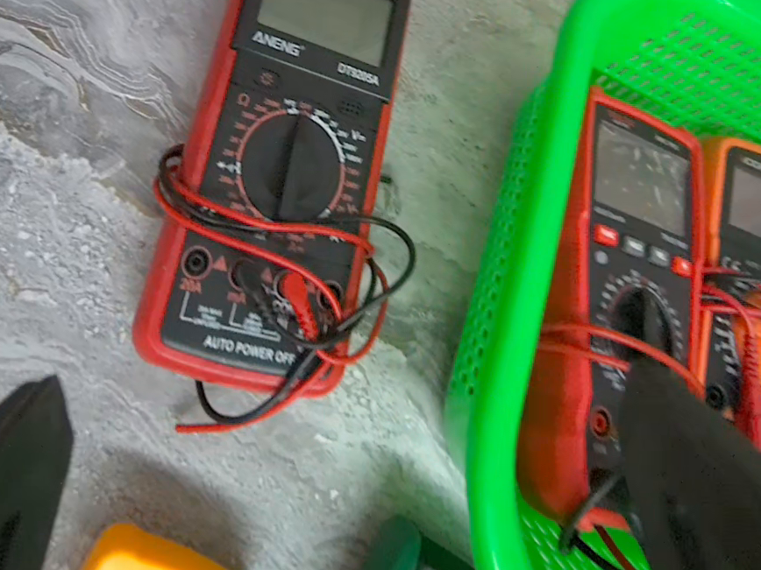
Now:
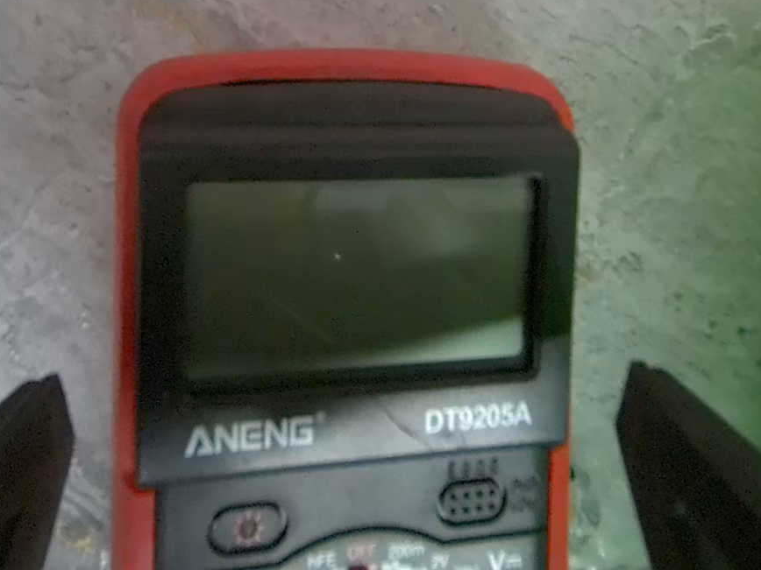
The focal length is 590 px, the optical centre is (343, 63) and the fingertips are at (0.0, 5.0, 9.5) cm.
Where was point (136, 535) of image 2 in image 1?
[225, 64]
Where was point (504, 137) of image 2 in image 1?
out of view
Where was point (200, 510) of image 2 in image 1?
[251, 64]
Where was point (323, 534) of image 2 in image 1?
[293, 94]
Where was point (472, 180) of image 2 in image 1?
out of view
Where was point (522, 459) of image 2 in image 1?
[372, 101]
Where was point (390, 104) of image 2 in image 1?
out of view
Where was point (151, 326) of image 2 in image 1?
out of view
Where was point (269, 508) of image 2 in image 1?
[276, 75]
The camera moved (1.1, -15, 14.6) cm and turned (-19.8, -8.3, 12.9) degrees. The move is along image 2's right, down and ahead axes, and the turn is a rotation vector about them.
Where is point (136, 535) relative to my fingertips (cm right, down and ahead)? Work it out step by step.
Same point in image 1: (225, 64)
Lens distortion: small
With the camera's turn undone = (225, 64) rotated by (19.8, 8.3, -12.9) degrees = (288, -126)
Disparity in y = -126 - 535 = -661 px
Pixels from centre = -126 - 63 = -189 px
Depth = (focal length × move down - pixels from centre × move ahead) / disparity = (590 × (-15) - (-189) × 14.6) / (-661) = (-8850 - (-2759.4)) / (-661) = -6090.6 / (-661) = 9.2 cm
Right of the camera ≈ -3.2 cm
Down from the camera ≈ 6.9 cm
From the fingertips = (right, down, depth) - fingertips = (-3.2, 6.9, 9.2) - (0.0, 5.0, 9.5) = (-3.2, 1.9, -0.3) cm
Between the fingers? maybe
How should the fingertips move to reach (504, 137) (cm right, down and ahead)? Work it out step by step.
Same point in image 1: out of view, so can't triangulate
Estimated depth ≈ 10.8 cm
Right of the camera = (x - centre x) × depth / focal length = (504 - 343) × 10.8 / 590 = 2.9 cm
Down from the camera = (y - centre y) × depth / focal length = (137 - 63) × 10.8 / 590 = 1.4 cm
From the fingertips = (right, down, depth) - fingertips = (2.9, 1.4, 10.8) - (0.0, 5.0, 9.5) = (2.9, -3.6, 1.3) cm
Between the fingers? no
